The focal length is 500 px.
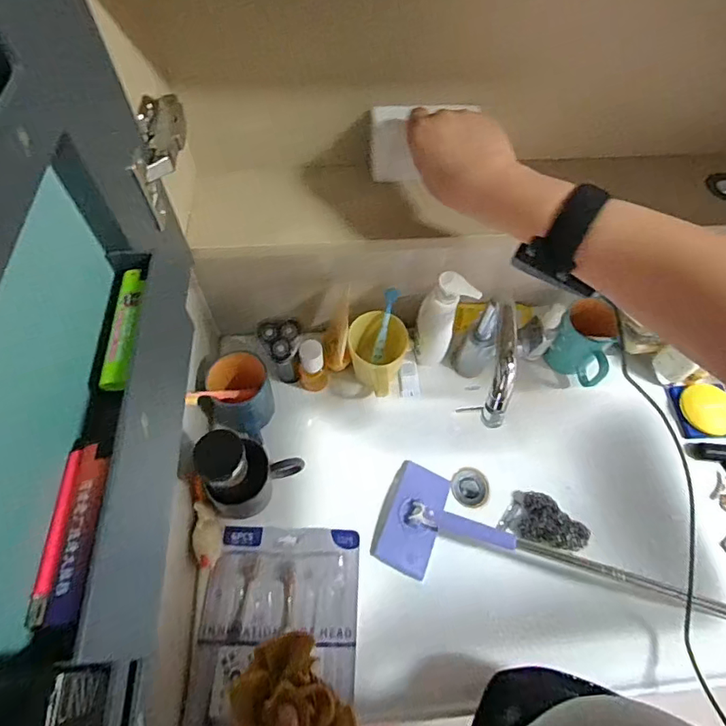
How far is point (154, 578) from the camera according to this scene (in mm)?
296

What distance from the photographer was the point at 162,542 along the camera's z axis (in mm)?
306

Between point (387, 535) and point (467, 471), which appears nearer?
point (387, 535)

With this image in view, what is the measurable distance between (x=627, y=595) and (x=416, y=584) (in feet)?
0.915

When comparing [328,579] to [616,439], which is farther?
[616,439]

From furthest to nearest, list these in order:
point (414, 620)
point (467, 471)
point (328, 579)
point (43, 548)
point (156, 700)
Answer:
1. point (467, 471)
2. point (414, 620)
3. point (328, 579)
4. point (156, 700)
5. point (43, 548)

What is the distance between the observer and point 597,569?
731 millimetres

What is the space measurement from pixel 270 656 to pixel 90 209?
0.412 metres

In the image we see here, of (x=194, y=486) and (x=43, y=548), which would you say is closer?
(x=43, y=548)

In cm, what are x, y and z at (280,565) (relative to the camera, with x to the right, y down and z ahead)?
(-10.3, 24.6, 67.9)

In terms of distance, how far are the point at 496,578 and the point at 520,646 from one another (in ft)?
0.280

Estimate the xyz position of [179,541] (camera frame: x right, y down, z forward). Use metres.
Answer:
(-0.215, 0.203, 0.633)

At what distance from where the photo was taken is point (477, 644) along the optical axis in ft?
2.371

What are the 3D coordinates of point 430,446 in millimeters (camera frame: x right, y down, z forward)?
(113, 132, 864)

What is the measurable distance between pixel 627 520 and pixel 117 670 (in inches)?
29.26

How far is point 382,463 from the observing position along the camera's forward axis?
0.850m

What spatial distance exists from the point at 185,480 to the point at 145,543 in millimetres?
390

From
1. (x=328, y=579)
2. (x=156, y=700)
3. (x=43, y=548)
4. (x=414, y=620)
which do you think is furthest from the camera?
(x=414, y=620)

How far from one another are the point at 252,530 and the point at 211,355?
0.250m

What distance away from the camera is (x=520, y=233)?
351 mm

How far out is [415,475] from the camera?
867mm

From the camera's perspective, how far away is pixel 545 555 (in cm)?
76.9

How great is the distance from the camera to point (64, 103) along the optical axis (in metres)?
0.245
